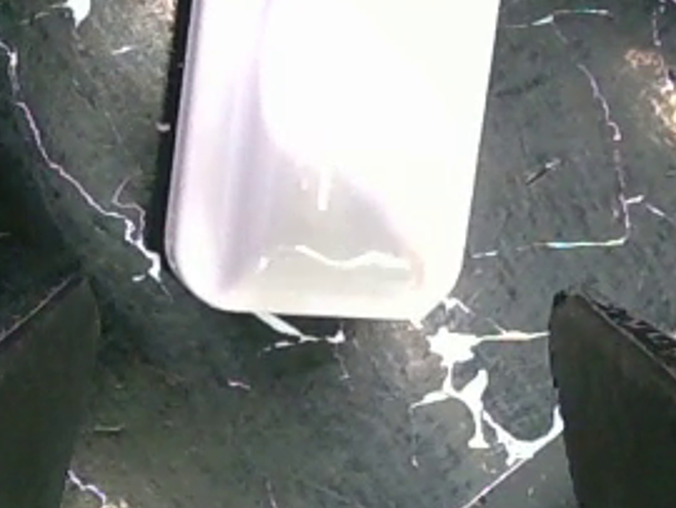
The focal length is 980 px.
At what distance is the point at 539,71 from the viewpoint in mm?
180

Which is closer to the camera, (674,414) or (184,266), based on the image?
(674,414)

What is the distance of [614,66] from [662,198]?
1.14 inches

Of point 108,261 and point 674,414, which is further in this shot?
point 108,261

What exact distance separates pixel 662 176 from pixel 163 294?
0.099 m

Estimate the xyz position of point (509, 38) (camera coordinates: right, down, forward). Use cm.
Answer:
(3.1, -4.0, 17.7)

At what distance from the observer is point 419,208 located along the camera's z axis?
0.159m

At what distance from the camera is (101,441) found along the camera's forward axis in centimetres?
17.0

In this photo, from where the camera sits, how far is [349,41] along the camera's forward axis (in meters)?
0.148

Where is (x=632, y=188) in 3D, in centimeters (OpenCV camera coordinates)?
(5.8, -1.3, 19.1)

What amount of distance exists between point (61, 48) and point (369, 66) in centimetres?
4.9

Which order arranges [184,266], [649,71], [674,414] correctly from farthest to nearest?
[649,71] → [184,266] → [674,414]

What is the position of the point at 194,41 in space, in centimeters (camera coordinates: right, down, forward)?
(-2.2, -3.3, 14.8)

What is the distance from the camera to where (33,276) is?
16.1cm

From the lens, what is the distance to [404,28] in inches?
5.90

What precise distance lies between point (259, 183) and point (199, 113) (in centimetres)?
1.4

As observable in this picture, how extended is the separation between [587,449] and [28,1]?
0.350ft

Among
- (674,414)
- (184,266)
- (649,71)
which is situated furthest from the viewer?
(649,71)

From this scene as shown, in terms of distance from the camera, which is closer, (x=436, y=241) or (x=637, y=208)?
(x=436, y=241)

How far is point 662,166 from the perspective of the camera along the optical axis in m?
0.192

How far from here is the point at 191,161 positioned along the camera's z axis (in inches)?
5.97

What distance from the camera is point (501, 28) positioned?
176 mm

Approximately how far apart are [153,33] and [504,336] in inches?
3.43
